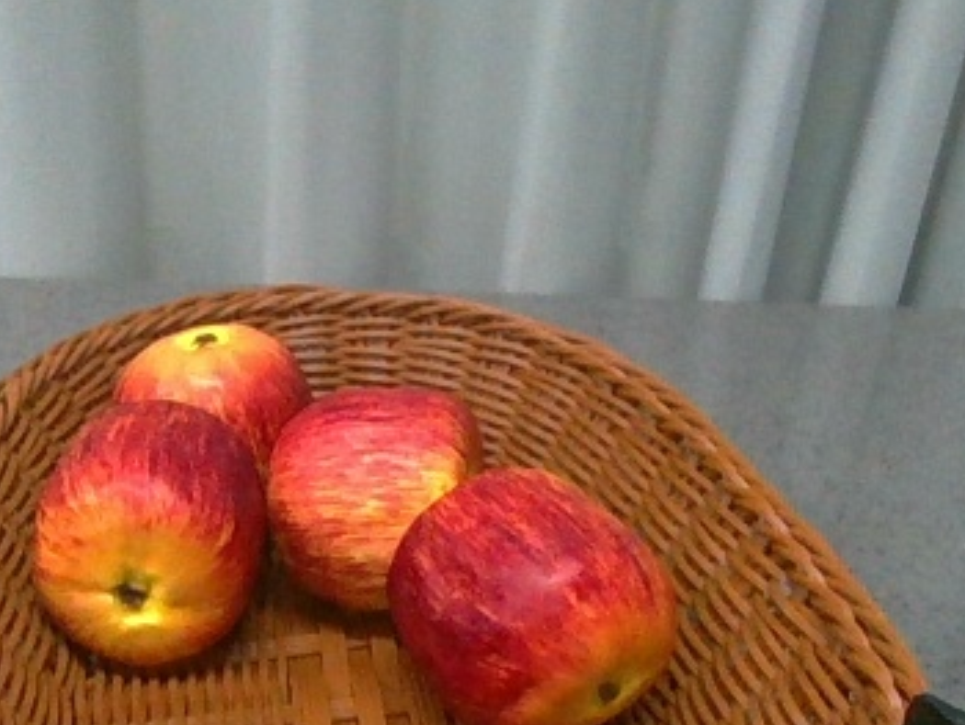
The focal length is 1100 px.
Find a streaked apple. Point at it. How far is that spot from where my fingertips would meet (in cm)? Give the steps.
Where the fingertips would meet: pixel (418, 716), depth ≈ 10.2 cm
Streaked apple: pixel (533, 607), depth ≈ 26.4 cm
Ahead = object depth - fingertip depth = 26.4 - 10.2 = 16.2 cm
Right of the fingertips ≈ 4.2 cm
Down from the fingertips ≈ 0.8 cm
Distance = √(ahead² + right² + down²) = √(16.2² + 4.2² + 0.8²) = 16.8 cm
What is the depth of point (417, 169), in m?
0.658
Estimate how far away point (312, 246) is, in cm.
65.0
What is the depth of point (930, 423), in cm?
51.4
